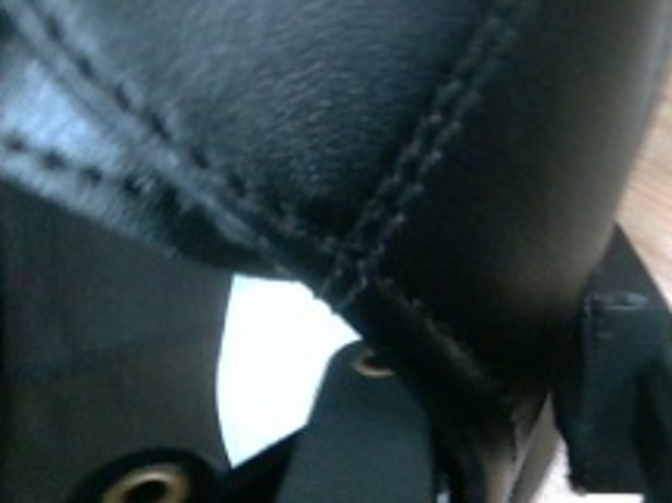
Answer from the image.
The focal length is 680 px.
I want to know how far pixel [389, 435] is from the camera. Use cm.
6.8 cm

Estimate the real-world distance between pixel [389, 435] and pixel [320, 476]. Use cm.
0.9 cm

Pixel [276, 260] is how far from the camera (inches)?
2.7 in

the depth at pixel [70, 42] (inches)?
2.8 in

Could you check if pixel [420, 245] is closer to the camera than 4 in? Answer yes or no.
Yes

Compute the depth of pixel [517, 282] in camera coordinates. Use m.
0.074 m

